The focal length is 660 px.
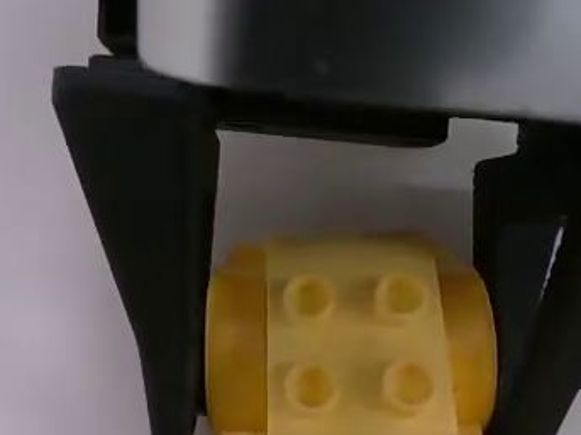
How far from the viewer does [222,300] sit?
11.6cm

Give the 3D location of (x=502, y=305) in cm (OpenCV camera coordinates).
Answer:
(4.4, 1.8, 13.5)

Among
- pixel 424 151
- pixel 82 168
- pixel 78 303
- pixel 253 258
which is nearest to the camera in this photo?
pixel 82 168

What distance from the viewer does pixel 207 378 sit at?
113 mm

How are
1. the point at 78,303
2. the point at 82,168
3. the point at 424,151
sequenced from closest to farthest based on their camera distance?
the point at 82,168, the point at 78,303, the point at 424,151

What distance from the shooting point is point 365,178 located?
18.0cm

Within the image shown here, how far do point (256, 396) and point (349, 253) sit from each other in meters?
0.030

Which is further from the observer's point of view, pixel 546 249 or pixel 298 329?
pixel 546 249

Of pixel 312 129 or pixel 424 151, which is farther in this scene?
pixel 424 151

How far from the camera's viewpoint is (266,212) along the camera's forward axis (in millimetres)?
174

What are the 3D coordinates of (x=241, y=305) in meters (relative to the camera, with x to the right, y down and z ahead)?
(-0.008, 0.015, 0.114)

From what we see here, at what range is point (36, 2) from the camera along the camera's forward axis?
0.216 m

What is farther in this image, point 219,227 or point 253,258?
point 219,227

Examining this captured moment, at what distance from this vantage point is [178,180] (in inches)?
3.81

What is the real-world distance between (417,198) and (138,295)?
0.095 m

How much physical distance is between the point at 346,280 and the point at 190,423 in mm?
37

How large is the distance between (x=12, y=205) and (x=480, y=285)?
12.2cm

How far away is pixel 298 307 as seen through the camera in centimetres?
11.0

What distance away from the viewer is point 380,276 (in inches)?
4.43

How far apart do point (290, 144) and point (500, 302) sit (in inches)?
3.00

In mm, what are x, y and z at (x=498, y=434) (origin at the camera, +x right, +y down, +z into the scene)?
(38, 39, 116)

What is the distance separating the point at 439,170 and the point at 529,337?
0.248 feet

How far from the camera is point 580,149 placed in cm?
11.1
